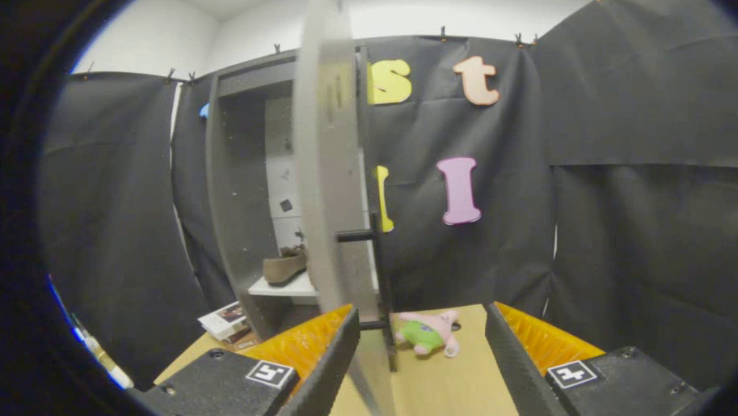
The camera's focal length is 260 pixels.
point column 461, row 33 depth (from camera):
86 cm
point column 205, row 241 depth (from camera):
101 cm
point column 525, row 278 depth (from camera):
97 cm
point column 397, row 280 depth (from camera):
107 cm
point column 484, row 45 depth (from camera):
85 cm
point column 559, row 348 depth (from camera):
7 cm
